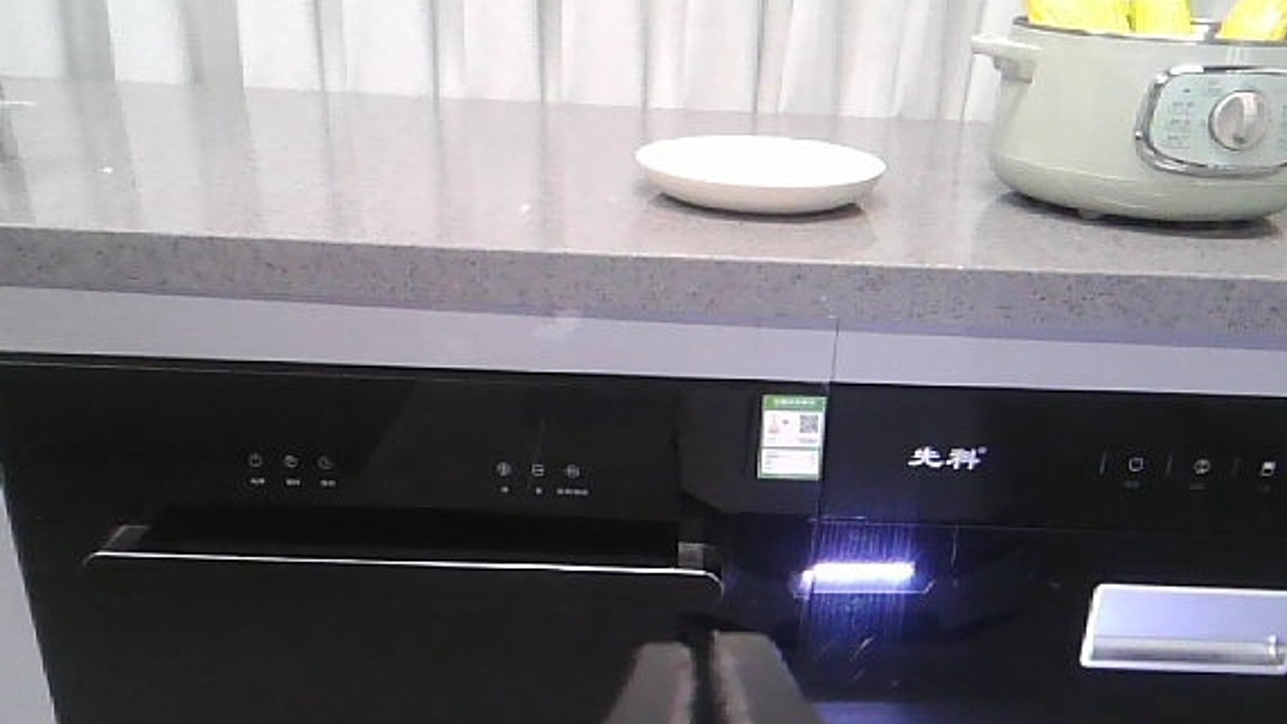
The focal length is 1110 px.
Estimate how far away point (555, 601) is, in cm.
76.9
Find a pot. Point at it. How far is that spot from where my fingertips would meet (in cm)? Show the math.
Where the fingertips would meet: pixel (702, 707), depth: about 12.0 cm
Pot: pixel (1130, 125), depth: about 78.7 cm
Ahead = object depth - fingertip depth = 78.7 - 12.0 = 66.7 cm
Right of the fingertips: about 30.1 cm
Down from the fingertips: about -24.3 cm
Distance = sqrt(ahead^2 + right^2 + down^2) = sqrt(66.7^2 + 30.1^2 + (-24.3)^2) = 77.1 cm
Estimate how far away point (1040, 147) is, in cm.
83.8
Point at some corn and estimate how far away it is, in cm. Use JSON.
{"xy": [1265, 7], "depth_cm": 87.2}
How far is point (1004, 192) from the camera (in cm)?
93.4
